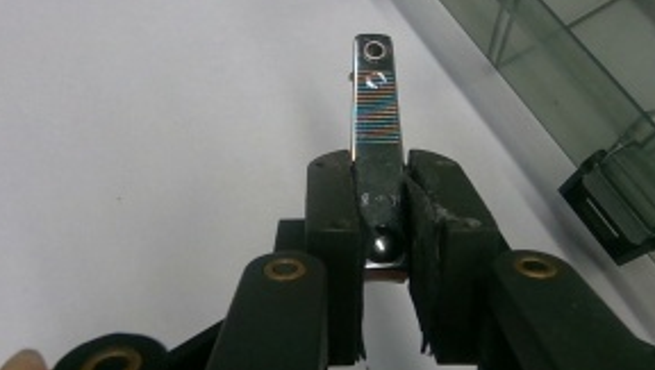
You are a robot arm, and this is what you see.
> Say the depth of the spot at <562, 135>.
Roughly 14.0 centimeters.
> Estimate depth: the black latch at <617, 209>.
I'd say 11.7 centimeters.
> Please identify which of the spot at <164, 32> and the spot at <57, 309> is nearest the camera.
The spot at <57, 309> is nearer.
